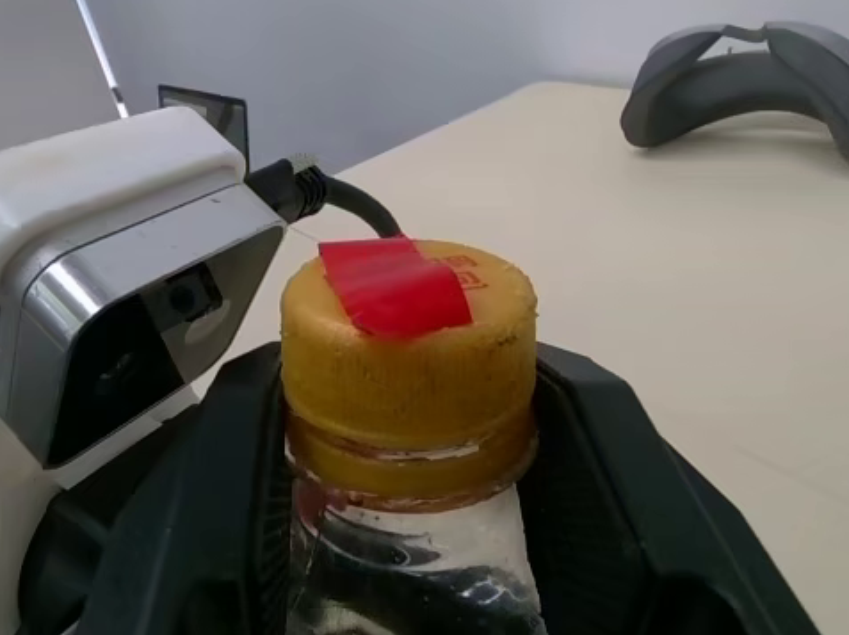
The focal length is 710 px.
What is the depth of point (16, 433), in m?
0.109
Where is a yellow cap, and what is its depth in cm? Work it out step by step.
Pixel: (372, 401)
Edges: (283, 369), (534, 369)
Span in pixels = 534 − 283 = 251 px
Actual span ≈ 2.6 cm
Depth = focal length × actual span / span in pixels = 710 × 2.6 / 251 = 7.4 cm
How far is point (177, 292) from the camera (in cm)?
10.1
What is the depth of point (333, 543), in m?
0.080
